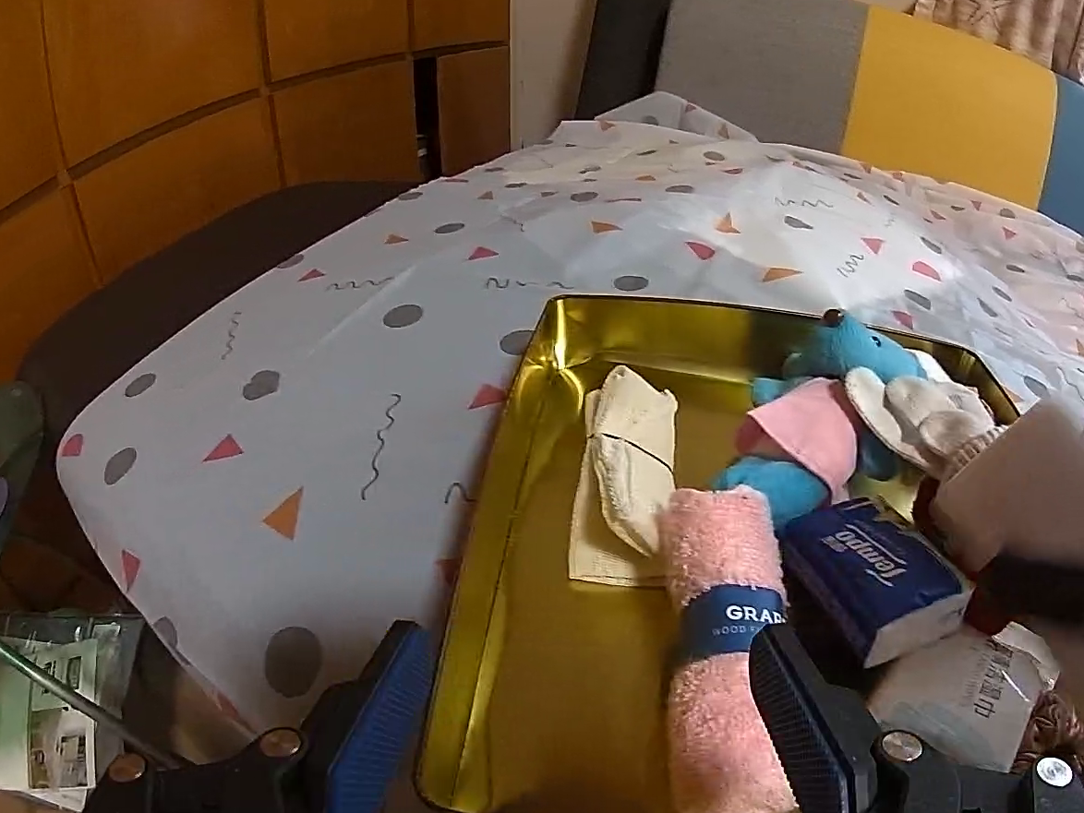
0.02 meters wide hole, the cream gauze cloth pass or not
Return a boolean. False
